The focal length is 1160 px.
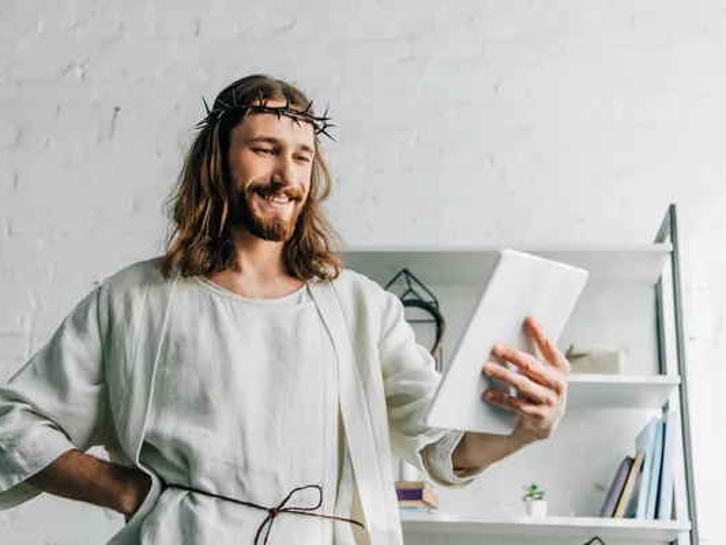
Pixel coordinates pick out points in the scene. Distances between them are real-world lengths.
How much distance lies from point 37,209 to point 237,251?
150 centimetres

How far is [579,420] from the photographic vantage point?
9.87ft

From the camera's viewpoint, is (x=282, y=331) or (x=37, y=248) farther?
(x=37, y=248)

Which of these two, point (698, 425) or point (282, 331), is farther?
point (698, 425)

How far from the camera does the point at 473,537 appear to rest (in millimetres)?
2929

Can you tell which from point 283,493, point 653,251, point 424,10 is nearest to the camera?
point 283,493

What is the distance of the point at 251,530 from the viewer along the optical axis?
1.71 m

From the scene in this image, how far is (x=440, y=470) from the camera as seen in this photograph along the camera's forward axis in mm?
1847

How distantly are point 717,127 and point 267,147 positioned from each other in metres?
1.67

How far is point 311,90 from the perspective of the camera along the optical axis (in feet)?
10.7

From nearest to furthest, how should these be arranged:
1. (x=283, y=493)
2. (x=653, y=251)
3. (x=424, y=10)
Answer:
(x=283, y=493) → (x=653, y=251) → (x=424, y=10)

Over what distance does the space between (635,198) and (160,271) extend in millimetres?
1628

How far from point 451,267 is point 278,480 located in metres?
1.28

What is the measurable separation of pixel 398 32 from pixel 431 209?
537 millimetres

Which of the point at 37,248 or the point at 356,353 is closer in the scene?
the point at 356,353

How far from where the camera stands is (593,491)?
297 centimetres

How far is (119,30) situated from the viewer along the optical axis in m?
3.39

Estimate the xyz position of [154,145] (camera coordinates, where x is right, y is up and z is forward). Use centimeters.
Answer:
(-59, 36, 328)

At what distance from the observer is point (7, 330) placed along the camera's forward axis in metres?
3.18

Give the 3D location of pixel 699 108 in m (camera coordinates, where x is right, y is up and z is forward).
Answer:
(0.92, 0.45, 3.18)

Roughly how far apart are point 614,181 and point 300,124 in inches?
56.0

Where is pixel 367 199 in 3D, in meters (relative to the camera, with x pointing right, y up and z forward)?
(0.01, 0.20, 3.17)

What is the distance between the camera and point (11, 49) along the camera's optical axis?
3.40m
